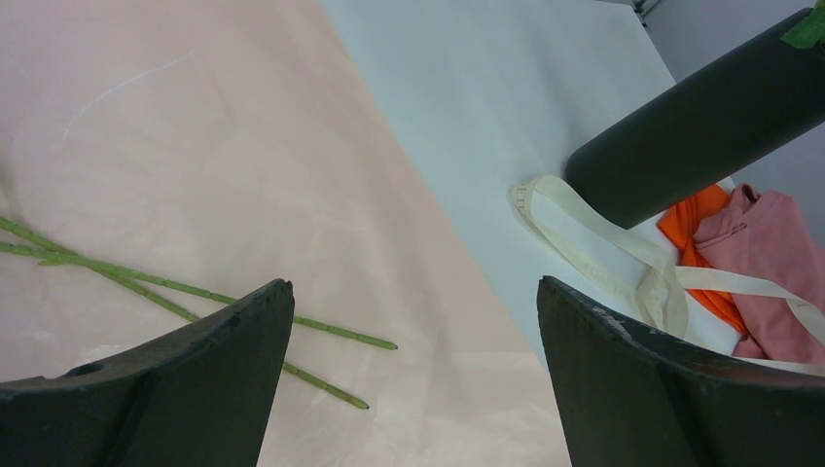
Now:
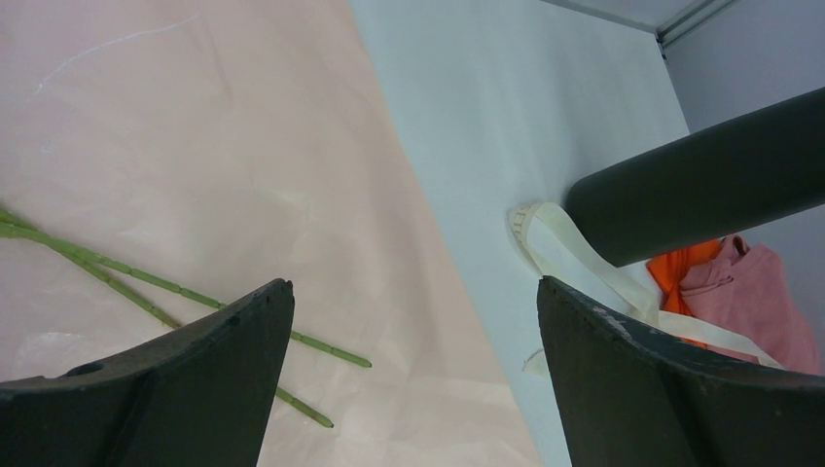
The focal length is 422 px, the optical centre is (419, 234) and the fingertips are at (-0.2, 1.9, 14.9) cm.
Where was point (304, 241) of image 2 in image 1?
[319, 240]
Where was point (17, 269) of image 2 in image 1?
[66, 292]
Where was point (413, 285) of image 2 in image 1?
[427, 268]
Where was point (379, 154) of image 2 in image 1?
[377, 151]
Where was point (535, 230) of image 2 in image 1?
[538, 203]
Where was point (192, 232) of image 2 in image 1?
[215, 242]
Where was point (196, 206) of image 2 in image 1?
[215, 219]
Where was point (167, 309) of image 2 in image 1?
[201, 314]
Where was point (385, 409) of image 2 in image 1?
[417, 387]
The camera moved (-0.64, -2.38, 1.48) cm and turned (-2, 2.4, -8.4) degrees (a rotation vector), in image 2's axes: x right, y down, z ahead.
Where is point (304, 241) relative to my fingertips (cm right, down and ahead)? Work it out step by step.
Same point in image 1: (319, 240)
Lens distortion: small
Without the rotation = (319, 240) rotated by (2, -2.4, 8.4) degrees = (301, 209)
Disparity in y = 209 - 241 = -32 px
Pixels from centre = 209 - 234 = -25 px
Depth = (focal length * move down - pixels from centre * move ahead) / disparity = (422 * (-2.38) - (-25) * 1.48) / (-32) = (-1004.36 - (-37)) / (-32) = -967.36 / (-32) = 30.2 cm
Right of the camera = (x - centre x) * depth / focal length = (304 - 419) * 30.2 / 422 = -8.2 cm
Down from the camera = (y - centre y) * depth / focal length = (241 - 234) * 30.2 / 422 = 0.5 cm
From the fingertips = (right, down, depth) - fingertips = (-8.2, 0.5, 30.2) - (-0.2, 1.9, 14.9) = (-8.0, -1.4, 15.3) cm
Would closing now pinch that exact spot? no
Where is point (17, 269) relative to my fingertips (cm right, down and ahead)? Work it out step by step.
Same point in image 1: (66, 292)
Lens distortion: small
Without the rotation = (66, 292) rotated by (2, -2.4, 8.4) degrees = (32, 224)
Disparity in y = 224 - 269 = -45 px
Pixels from centre = 224 - 234 = -10 px
Depth = (focal length * move down - pixels from centre * move ahead) / disparity = (422 * (-2.38) - (-10) * 1.48) / (-45) = (-1004.36 - (-14.8)) / (-45) = -989.56 / (-45) = 22.0 cm
Right of the camera ~ -21.3 cm
Down from the camera ~ 1.8 cm
From the fingertips = (right, down, depth) - fingertips = (-21.3, 1.8, 22.0) - (-0.2, 1.9, 14.9) = (-21.1, -0.1, 7.1) cm
Would closing now pinch that exact spot? no
